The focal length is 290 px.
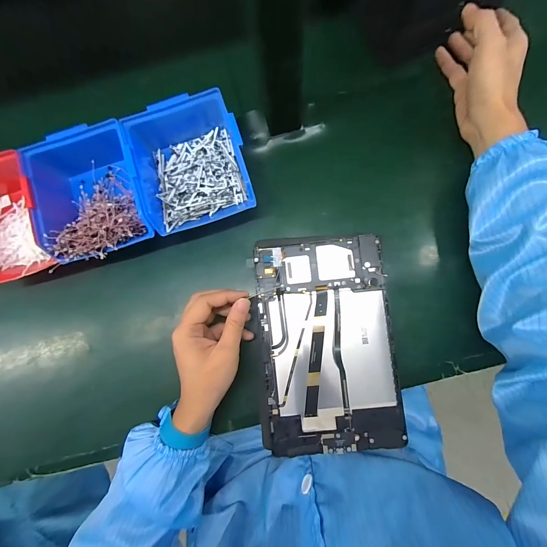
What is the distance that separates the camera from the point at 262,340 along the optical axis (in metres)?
0.330

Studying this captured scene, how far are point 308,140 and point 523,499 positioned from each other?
0.415 metres

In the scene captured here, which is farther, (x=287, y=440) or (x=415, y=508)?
(x=287, y=440)

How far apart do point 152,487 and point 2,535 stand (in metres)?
0.432

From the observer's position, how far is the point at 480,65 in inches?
12.06

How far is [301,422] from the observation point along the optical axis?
0.311 m

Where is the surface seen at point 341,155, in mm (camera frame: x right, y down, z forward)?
(89, -152, 383)

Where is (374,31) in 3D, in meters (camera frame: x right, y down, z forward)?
(0.131, -0.309, 0.387)

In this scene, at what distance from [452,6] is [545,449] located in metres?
0.467

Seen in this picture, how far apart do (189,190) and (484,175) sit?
0.342m

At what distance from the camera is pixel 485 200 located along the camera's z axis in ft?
1.008

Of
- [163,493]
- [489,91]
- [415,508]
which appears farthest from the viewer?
[489,91]

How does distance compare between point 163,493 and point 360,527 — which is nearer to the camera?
point 360,527

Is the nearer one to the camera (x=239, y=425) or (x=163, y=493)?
(x=163, y=493)

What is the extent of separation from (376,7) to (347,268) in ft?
1.075

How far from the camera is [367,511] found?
0.800 feet

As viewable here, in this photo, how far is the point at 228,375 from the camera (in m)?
0.300

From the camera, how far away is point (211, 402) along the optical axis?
296 millimetres

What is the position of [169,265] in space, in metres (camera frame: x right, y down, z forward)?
(-0.144, -0.009, 0.403)

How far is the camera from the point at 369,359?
1.061 feet

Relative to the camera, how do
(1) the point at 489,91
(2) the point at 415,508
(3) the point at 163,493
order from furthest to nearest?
(1) the point at 489,91 > (3) the point at 163,493 > (2) the point at 415,508

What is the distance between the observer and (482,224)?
0.312 meters

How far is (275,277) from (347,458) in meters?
0.222
